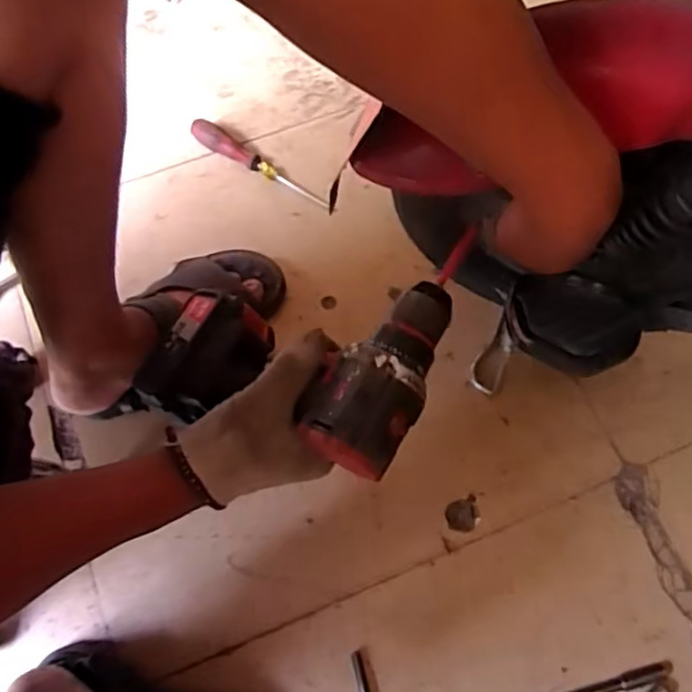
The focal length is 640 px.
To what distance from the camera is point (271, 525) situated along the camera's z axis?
722 millimetres

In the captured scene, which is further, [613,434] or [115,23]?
[613,434]

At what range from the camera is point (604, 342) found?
1.756 ft

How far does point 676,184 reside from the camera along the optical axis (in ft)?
1.356

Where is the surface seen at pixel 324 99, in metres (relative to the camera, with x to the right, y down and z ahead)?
(-0.031, -0.356, 0.929)

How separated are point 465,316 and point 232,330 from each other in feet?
1.204

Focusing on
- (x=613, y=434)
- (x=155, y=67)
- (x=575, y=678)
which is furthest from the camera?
(x=155, y=67)

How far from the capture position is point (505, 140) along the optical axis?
0.321 metres

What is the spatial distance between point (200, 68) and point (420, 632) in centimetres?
81.7

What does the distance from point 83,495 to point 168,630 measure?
34.1 cm

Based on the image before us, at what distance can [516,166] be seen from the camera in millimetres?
336

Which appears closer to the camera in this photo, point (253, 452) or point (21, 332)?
point (253, 452)

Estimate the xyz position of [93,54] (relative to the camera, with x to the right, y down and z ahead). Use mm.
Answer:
(-164, -189, 417)

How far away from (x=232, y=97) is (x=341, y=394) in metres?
0.669

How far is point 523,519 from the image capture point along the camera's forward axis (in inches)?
28.40

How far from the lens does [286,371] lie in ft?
1.455

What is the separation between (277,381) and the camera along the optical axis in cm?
44.2

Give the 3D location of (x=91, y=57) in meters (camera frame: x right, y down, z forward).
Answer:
(-0.165, -0.187, 0.417)

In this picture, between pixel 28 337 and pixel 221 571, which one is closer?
pixel 221 571

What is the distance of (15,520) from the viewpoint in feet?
1.330

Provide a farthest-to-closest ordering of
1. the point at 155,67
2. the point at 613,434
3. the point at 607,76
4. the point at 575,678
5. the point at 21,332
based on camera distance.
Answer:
the point at 155,67, the point at 21,332, the point at 613,434, the point at 575,678, the point at 607,76

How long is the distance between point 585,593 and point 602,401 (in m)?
0.217

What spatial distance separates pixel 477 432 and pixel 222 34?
27.92 inches
